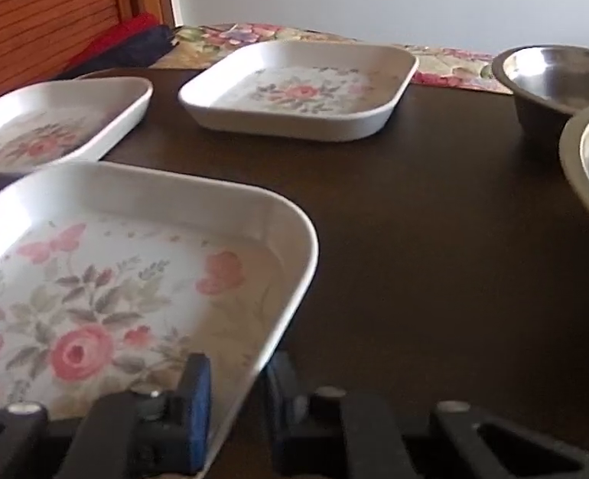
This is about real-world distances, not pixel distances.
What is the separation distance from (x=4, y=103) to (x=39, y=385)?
33.7 cm

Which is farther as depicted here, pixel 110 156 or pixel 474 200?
pixel 110 156

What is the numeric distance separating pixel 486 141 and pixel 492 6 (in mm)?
1763

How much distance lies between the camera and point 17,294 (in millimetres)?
182

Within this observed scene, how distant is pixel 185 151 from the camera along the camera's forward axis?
34.5cm

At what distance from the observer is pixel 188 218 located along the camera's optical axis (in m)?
0.200

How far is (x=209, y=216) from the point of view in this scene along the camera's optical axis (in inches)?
7.79

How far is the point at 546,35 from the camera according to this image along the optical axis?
1783mm

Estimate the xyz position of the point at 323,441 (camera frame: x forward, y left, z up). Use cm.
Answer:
(9.3, -0.6, -3.5)

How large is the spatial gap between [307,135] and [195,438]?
0.261 meters

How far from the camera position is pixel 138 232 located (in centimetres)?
20.1

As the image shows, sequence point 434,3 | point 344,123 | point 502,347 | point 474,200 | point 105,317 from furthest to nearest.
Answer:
point 434,3, point 344,123, point 474,200, point 502,347, point 105,317

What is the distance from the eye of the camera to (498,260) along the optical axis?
0.240 metres

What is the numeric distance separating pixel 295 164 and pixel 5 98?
262 millimetres

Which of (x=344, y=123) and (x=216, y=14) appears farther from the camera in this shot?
(x=216, y=14)

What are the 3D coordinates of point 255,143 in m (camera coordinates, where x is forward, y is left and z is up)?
(0.345, 0.023, 0.059)

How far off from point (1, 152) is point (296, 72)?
0.768 feet

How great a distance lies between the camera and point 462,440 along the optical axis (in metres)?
0.079

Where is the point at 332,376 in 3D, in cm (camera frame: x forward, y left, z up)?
(19.5, -1.4, -4.8)

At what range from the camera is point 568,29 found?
5.706 ft

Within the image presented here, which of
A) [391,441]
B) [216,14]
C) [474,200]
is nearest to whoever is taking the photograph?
[391,441]

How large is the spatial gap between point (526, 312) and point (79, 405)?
167 mm
